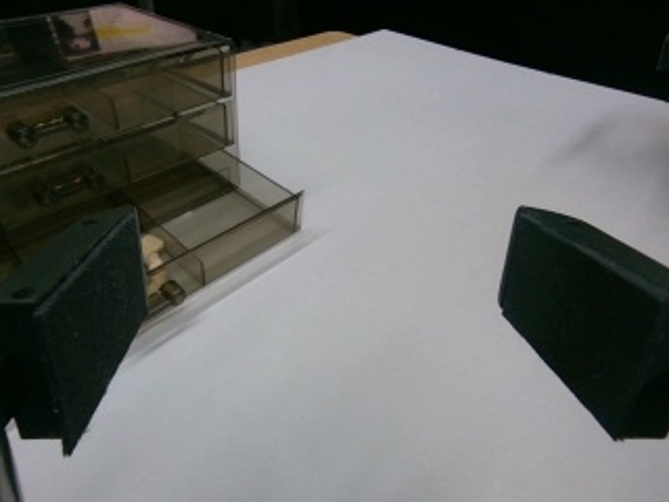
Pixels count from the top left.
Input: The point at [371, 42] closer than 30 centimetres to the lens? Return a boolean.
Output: False
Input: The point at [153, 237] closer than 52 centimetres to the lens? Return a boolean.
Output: True
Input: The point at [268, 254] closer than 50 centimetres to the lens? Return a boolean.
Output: True
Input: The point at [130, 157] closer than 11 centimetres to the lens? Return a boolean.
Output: False
